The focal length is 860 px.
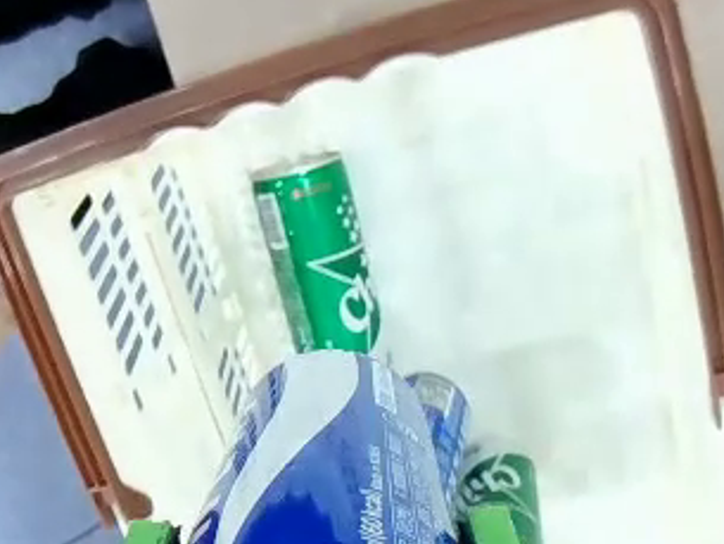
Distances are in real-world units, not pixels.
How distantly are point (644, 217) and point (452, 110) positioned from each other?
0.120 meters

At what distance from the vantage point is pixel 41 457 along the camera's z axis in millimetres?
1663

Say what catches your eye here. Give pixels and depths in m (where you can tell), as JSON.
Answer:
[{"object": "green can", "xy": [319, 250], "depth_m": 0.444}, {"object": "open basket", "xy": [680, 217]}]

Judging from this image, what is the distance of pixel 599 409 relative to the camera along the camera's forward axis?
0.493 m

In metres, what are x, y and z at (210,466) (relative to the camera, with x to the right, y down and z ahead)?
(-0.075, 0.096, 0.413)

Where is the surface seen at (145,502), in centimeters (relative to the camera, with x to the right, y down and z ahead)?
(-9.1, 9.7, 34.6)

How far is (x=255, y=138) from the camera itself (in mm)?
482

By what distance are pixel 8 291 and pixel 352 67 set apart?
0.501 ft

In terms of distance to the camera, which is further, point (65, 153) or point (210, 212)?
point (210, 212)

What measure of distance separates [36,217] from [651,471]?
37.9 cm

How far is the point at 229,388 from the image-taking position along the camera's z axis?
459 mm

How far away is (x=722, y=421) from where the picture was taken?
0.276 metres

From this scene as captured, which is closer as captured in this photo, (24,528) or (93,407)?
(93,407)

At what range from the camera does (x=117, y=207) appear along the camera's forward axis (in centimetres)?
39.1

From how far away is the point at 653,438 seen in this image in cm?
49.0

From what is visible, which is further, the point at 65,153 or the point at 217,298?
the point at 217,298

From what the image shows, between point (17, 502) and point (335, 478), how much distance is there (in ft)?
5.919

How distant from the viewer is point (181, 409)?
1.327 feet
